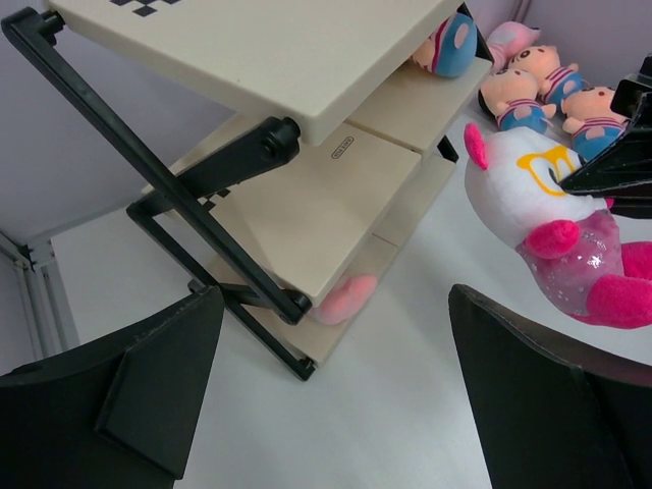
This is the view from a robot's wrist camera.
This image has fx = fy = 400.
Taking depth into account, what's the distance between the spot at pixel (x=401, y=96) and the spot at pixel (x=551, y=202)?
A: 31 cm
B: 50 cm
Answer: A: 31 cm
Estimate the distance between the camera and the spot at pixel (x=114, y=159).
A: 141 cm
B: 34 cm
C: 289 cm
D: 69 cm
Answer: D: 69 cm
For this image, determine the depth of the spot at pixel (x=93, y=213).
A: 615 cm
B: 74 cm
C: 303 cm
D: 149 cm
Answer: B: 74 cm
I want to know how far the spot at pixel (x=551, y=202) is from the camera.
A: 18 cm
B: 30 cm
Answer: B: 30 cm
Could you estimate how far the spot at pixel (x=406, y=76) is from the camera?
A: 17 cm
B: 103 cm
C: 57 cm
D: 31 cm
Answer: C: 57 cm
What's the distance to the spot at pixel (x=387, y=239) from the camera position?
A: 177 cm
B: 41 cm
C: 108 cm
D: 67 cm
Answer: D: 67 cm
